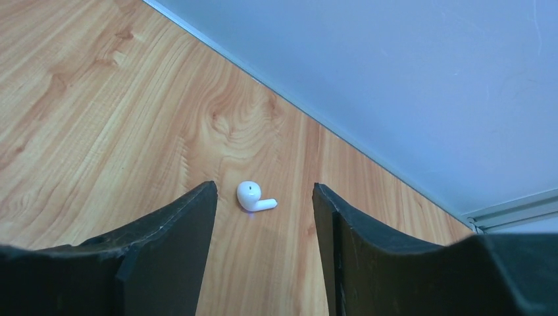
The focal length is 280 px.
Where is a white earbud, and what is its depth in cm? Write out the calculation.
Position in the image: (249, 191)
Edges: (238, 185), (266, 209)
Size in pixels = √((266 - 238)² + (209 - 185)²) = 37 px
Real size ≈ 2.5 cm
Distance = focal length × real size / size in pixels = 280 × 2.5 / 37 = 18.9 cm
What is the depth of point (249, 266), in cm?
16.5
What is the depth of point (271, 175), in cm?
20.9
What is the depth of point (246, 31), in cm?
29.2
